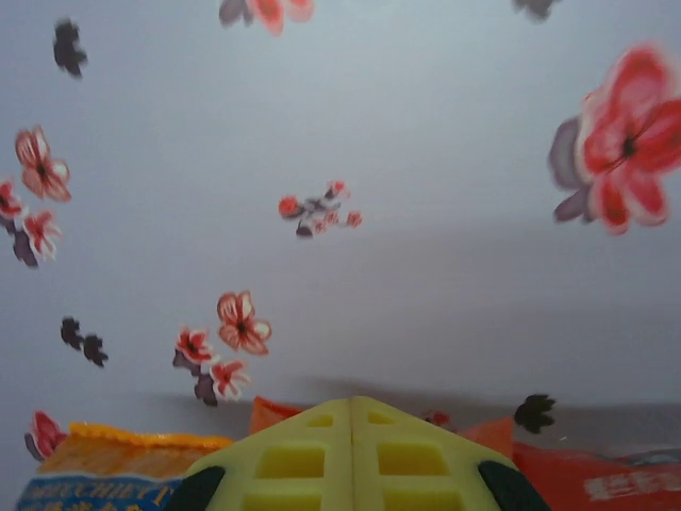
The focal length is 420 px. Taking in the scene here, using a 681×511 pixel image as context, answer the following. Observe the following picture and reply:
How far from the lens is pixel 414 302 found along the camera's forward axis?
1.148ft

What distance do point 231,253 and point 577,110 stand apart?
0.293 metres

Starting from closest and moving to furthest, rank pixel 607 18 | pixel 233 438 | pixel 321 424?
pixel 321 424, pixel 607 18, pixel 233 438

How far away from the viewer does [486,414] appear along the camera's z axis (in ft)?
1.215

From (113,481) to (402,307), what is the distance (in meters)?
0.239

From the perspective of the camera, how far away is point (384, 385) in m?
0.385

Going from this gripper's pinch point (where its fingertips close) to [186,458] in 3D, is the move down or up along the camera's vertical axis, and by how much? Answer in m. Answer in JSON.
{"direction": "down", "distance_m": 0.106}

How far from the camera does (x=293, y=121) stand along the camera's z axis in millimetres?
321

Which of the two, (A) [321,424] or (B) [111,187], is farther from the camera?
(B) [111,187]

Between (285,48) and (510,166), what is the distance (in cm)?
18.5

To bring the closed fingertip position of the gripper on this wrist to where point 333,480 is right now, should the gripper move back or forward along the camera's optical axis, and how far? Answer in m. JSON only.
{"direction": "back", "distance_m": 0.033}

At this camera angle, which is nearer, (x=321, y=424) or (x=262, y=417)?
(x=321, y=424)

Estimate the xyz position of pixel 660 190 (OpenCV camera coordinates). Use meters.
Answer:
(0.215, -0.045, 0.279)

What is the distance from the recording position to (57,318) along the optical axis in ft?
1.495

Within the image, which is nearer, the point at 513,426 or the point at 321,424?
the point at 321,424

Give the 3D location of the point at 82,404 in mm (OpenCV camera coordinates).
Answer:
(-315, 178, 495)

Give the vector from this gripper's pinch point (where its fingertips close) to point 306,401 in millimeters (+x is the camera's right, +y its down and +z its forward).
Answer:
(-38, 109, 321)

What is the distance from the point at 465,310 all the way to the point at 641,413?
166 millimetres

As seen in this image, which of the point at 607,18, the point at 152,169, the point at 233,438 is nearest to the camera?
the point at 607,18

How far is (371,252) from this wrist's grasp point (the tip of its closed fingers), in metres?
0.255

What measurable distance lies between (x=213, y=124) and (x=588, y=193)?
0.290 meters

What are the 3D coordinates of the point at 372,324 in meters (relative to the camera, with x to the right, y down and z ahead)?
(0.026, 0.060, 0.366)

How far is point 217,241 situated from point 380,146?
0.169m

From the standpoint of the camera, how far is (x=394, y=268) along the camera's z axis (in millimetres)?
344

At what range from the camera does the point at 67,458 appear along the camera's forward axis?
11.57 inches

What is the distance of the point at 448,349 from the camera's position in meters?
0.357

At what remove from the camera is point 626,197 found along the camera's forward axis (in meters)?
0.285
